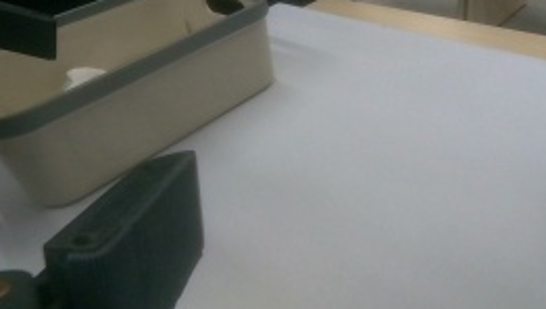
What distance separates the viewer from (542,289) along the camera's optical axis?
0.753 feet

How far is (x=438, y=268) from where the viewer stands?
0.255 m

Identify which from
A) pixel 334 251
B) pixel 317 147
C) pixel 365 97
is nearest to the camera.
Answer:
pixel 334 251

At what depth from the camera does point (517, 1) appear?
6.449ft

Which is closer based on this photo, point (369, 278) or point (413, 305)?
point (413, 305)

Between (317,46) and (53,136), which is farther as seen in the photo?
(317,46)

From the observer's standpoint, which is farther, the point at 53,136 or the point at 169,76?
the point at 169,76

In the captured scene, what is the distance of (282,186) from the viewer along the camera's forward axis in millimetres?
344

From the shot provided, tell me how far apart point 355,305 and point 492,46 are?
0.381 m

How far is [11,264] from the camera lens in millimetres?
339

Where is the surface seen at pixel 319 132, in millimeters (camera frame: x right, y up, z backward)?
(42, 19, -390)

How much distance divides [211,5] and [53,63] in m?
0.176

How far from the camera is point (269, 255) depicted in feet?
0.959

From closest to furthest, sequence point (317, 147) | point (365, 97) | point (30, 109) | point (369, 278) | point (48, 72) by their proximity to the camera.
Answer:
point (369, 278), point (30, 109), point (317, 147), point (365, 97), point (48, 72)

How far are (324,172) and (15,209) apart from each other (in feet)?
0.811

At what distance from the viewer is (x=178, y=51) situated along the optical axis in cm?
37.9

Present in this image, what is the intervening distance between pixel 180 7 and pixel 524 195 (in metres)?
0.440

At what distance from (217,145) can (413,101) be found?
0.179m

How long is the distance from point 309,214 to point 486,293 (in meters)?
0.126

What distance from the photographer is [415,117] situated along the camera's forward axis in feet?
1.239

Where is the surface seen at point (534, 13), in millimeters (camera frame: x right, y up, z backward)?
(1235, 666, -1971)

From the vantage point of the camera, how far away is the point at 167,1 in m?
0.555

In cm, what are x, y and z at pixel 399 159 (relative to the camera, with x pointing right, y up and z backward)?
(9.8, -0.4, -34.0)
